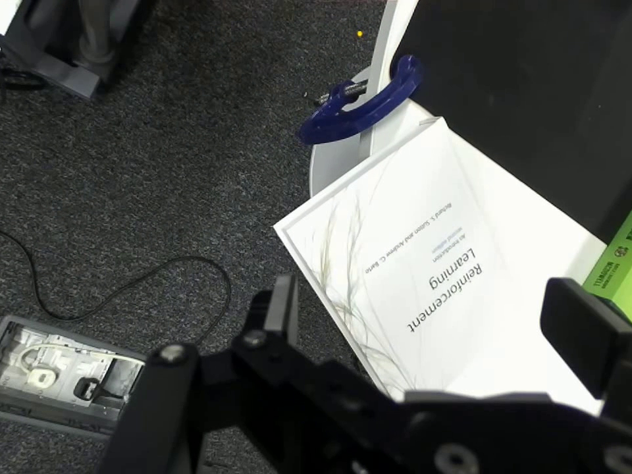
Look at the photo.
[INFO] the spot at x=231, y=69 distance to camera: 1.07 m
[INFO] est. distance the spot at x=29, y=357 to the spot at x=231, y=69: 0.78 m
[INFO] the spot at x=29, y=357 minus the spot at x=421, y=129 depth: 0.59 m
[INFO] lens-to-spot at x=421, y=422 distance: 0.08 m
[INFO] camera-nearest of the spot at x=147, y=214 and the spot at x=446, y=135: The spot at x=446, y=135
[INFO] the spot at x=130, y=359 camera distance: 1.07 m
